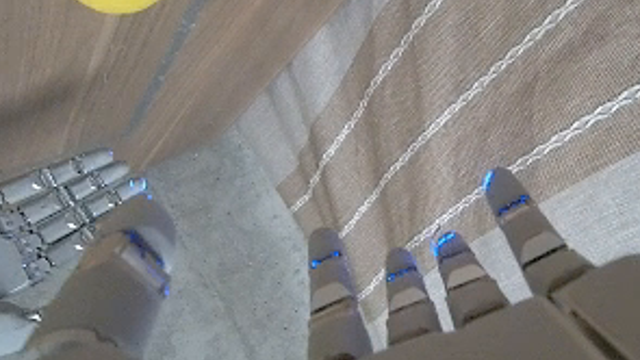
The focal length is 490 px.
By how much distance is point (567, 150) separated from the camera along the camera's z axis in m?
0.519

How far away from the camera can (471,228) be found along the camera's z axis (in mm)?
672

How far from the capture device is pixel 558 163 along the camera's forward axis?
534mm

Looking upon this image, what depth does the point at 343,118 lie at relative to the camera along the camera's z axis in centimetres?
78.7

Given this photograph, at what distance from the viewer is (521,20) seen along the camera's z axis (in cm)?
51.3

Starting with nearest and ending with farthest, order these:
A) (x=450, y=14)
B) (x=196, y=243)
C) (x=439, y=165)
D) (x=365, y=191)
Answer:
(x=450, y=14), (x=439, y=165), (x=365, y=191), (x=196, y=243)

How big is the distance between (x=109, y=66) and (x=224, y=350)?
567mm

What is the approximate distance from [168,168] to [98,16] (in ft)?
1.952

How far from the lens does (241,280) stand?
0.977 metres

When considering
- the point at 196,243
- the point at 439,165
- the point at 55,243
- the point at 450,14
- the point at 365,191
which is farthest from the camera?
the point at 196,243

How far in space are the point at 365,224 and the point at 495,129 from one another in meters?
0.327

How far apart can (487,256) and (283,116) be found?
438 mm

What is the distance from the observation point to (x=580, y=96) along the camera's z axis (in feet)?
1.603

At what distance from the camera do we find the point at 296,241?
104.2 cm

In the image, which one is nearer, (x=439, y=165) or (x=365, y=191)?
(x=439, y=165)

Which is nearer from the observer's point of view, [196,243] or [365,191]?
[365,191]

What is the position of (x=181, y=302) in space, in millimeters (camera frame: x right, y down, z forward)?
(-244, 209, 927)

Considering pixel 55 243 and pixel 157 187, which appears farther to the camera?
pixel 157 187

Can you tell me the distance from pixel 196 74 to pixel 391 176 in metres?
0.306

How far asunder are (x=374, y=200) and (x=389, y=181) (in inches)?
2.38

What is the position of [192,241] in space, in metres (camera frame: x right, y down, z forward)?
(-0.233, 0.112, 0.970)

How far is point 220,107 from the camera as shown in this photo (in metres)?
0.848

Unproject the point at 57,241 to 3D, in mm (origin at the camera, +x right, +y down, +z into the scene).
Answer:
(-216, 50, 449)
